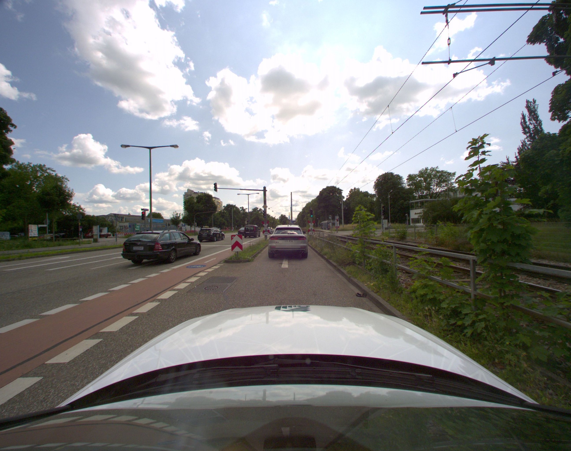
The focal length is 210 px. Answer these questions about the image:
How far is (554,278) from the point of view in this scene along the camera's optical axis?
543cm

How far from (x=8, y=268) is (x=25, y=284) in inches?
174

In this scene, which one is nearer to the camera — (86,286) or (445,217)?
(86,286)

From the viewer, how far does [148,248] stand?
785 cm

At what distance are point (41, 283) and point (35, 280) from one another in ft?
2.52

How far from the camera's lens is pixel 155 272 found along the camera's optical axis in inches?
285

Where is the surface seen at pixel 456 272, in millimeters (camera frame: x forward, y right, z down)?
(6601, 5152, 1464)

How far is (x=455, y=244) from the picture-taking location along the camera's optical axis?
11.8 metres

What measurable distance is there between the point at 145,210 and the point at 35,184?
52.8 m

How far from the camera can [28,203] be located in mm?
46161

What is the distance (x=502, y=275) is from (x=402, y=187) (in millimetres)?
69900

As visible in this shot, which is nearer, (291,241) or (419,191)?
(291,241)

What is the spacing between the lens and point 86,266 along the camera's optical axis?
28.5ft

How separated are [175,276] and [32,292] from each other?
9.73 ft

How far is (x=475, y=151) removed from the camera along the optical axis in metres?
2.87

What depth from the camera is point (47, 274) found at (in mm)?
7325

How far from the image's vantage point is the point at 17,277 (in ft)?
22.6

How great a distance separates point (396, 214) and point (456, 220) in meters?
45.2

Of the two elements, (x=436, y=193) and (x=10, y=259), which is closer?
(x=10, y=259)

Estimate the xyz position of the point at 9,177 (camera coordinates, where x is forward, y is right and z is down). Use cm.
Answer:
(1650, -2160, -355)

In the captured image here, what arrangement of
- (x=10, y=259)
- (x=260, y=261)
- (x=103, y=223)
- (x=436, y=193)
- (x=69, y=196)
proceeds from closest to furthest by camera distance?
(x=260, y=261)
(x=10, y=259)
(x=69, y=196)
(x=103, y=223)
(x=436, y=193)

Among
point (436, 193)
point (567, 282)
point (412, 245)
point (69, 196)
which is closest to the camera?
point (412, 245)

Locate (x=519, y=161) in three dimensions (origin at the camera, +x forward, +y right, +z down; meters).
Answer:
(11.09, 11.92, -3.23)
